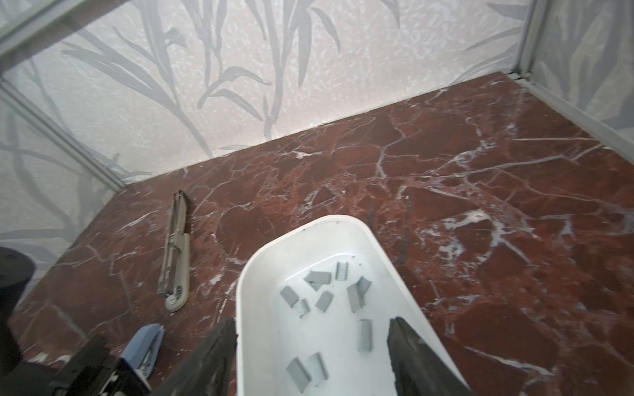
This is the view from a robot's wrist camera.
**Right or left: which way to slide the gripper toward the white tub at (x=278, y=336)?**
left

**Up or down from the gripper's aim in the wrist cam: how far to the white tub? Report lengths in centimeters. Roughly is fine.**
down by 17 cm

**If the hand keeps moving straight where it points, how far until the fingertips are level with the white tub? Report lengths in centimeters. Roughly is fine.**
11 cm

